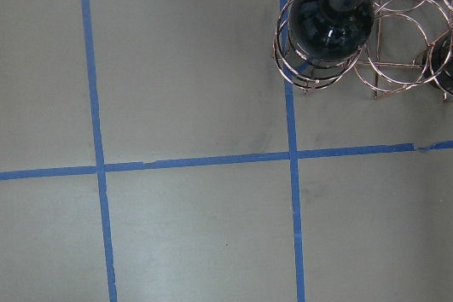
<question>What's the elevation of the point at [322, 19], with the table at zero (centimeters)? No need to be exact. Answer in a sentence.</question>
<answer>Measured up from the table, the point at [322, 19] is at 18 cm.</answer>
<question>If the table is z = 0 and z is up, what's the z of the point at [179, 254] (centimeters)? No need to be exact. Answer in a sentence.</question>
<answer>Measured up from the table, the point at [179, 254] is at 0 cm.</answer>
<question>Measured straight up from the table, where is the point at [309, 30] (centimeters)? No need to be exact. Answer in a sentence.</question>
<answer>Relative to the table, the height of the point at [309, 30] is 17 cm.</answer>
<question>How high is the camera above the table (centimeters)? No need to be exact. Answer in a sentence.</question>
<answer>The camera is 50 cm above the table.</answer>
